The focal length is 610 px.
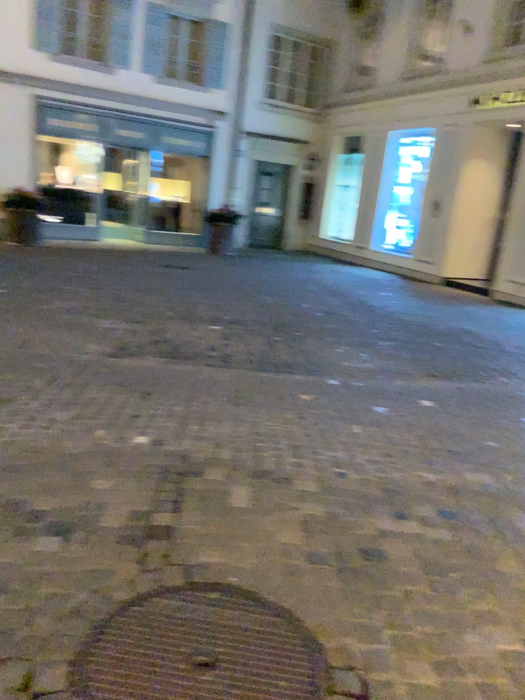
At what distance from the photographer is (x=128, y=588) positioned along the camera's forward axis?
81.5 inches

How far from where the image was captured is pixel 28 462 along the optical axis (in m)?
2.82

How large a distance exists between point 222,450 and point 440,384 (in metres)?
2.29

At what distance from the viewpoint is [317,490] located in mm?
2841

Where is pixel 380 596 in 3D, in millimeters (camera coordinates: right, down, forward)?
(414, 866, 2138)

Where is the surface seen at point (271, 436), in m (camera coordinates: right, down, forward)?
(0.05, 0.49, 3.43)

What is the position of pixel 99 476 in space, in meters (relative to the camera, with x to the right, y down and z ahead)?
(-0.74, 0.57, 2.77)

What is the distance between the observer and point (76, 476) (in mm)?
2745

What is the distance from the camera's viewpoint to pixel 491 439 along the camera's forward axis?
3.73 meters

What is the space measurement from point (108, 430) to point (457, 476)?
186 centimetres

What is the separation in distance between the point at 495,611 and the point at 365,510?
70cm

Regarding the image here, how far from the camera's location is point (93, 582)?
208 cm

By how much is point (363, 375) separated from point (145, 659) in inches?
132

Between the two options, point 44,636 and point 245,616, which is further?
point 245,616

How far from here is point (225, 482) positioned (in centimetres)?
285

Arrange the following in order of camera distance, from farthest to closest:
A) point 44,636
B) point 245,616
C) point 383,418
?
point 383,418
point 245,616
point 44,636

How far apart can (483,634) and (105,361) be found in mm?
3284

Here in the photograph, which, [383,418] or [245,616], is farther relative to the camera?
[383,418]

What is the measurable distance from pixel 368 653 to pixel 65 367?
10.1 feet

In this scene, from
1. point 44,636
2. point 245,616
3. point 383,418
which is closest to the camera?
point 44,636

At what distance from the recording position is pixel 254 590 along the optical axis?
211 cm

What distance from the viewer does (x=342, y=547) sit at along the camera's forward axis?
2.41 meters
